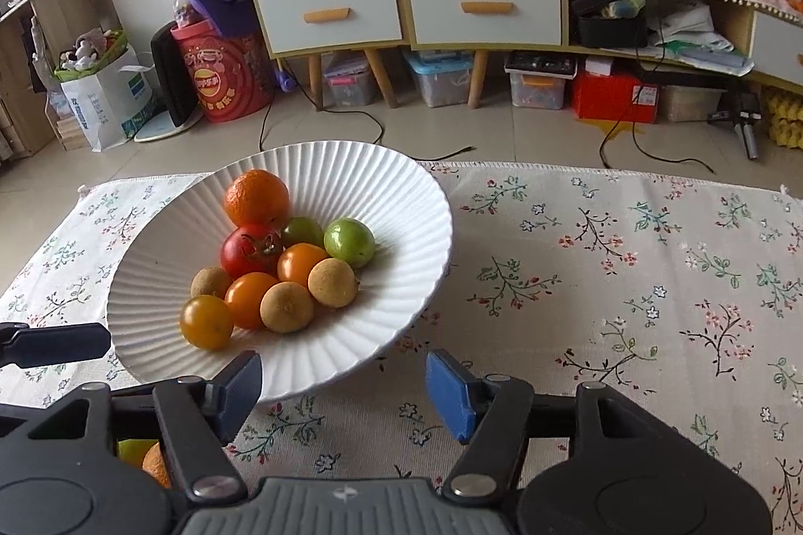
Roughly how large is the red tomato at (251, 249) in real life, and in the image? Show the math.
Physical size ≈ 3.7 cm
Edges: (220, 254), (282, 246)
Size in the image = √((282 - 220)² + (254 - 246)²) = 63 px
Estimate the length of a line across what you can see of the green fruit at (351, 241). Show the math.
Physical size ≈ 2.9 cm
Edges: (326, 229), (374, 253)
Size in the image = √((374 - 326)² + (253 - 229)²) = 54 px
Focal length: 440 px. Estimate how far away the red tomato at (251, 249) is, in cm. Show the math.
Distance from the camera = focal length × physical size / size in the image = 440 × 3.7 / 63 = 25.8 cm
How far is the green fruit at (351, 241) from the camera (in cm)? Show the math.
Distance from the camera = focal length × physical size / size in the image = 440 × 2.9 / 54 = 23.6 cm
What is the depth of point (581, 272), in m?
0.232
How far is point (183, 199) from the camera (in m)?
0.301
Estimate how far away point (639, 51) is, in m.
0.755
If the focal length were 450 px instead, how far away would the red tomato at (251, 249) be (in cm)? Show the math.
Distance from the camera = focal length × physical size / size in the image = 450 × 3.7 / 63 = 26.4 cm
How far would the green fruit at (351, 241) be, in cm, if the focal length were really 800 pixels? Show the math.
Distance from the camera = focal length × physical size / size in the image = 800 × 2.9 / 54 = 43.0 cm
